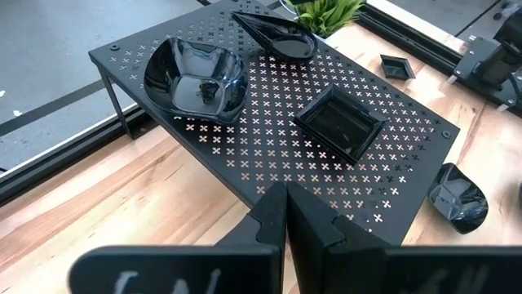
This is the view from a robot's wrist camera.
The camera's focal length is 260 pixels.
Would the fingertips end up beyond the square plate at (336, 119) if the gripper moved forward exactly 0.08 m?
a. No b. Yes
Answer:
a
which way does the rounded mini plate at (196, 76) need to move to get to the teardrop mini plate at (281, 36)? left or right?
a. right b. left
Answer:
a
Which side of the image would the square plate at (336, 119) move toward on its way to the rounded mini plate at (196, 76), the left or the right?
a. left b. right
Answer:
a
On the screen, to get to the square plate at (336, 119), which vertical direction does the teardrop mini plate at (281, 36) need to take?
a. down b. up
Answer:
a
